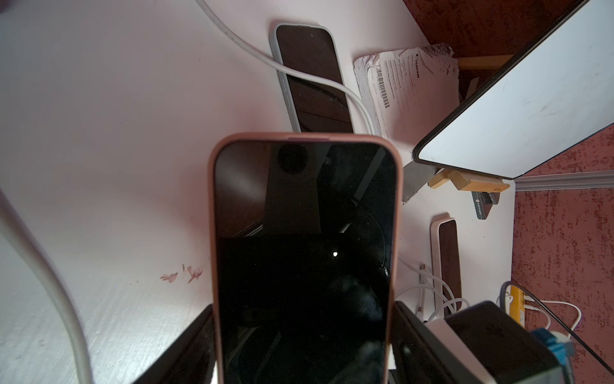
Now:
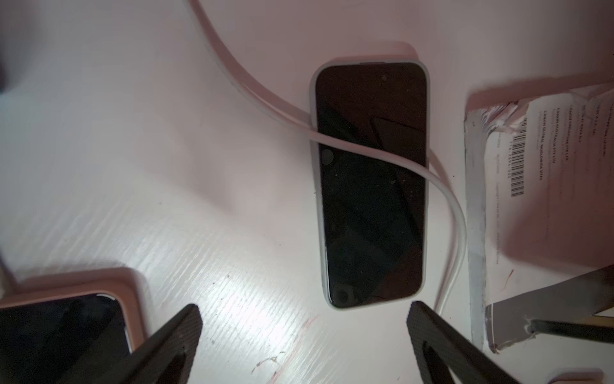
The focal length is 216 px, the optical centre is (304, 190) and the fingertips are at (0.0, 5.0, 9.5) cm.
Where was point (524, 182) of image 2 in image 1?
[388, 100]
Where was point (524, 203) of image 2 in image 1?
[391, 111]
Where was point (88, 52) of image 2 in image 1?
out of view
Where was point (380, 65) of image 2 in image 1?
[308, 27]
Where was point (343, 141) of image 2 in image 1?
[298, 71]
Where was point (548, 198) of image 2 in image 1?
[399, 108]
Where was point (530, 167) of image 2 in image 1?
[388, 91]
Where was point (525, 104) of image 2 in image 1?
[378, 54]
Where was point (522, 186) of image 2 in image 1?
[388, 102]
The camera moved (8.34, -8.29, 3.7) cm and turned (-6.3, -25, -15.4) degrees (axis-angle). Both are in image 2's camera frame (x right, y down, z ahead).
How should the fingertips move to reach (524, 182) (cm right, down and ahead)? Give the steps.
Same point in image 1: (388, 100)
Lens distortion: small, but non-square pixels can throw off triangulation
Depth ≈ 15.1 cm
Right of the camera = (x - centre x) * depth / focal length = (524 - 304) * 15.1 / 216 = 15.4 cm
Down from the camera = (y - centre y) * depth / focal length = (182 - 190) * 15.1 / 216 = -0.6 cm
From the fingertips = (right, down, depth) - fingertips = (15.4, -0.6, 15.1) - (0.0, 5.0, 9.5) = (15.4, -5.6, 5.6) cm
Between the fingers? no
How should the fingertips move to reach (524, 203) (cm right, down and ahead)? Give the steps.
Same point in image 1: (391, 111)
Lens distortion: small, but non-square pixels can throw off triangulation
Depth ≈ 15.4 cm
Right of the camera = (x - centre x) * depth / focal length = (524 - 304) * 15.4 / 216 = 15.7 cm
Down from the camera = (y - centre y) * depth / focal length = (203 - 190) * 15.4 / 216 = 0.9 cm
From the fingertips = (right, down, depth) - fingertips = (15.7, 0.9, 15.4) - (0.0, 5.0, 9.5) = (15.7, -4.1, 5.9) cm
Between the fingers? no
